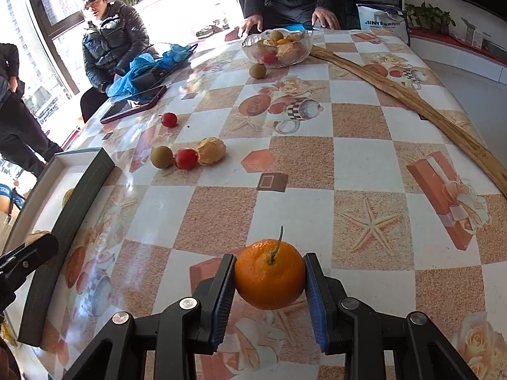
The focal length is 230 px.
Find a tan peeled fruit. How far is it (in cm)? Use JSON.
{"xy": [212, 148], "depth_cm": 21.1}
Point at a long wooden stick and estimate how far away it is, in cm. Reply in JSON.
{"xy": [459, 138], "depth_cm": 17.3}
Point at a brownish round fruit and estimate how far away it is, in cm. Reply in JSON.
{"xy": [258, 71], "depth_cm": 31.0}
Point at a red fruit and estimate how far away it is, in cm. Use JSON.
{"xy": [185, 159], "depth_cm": 21.6}
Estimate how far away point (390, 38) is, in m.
0.37
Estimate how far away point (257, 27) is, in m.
0.89
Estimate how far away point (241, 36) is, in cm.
93.9
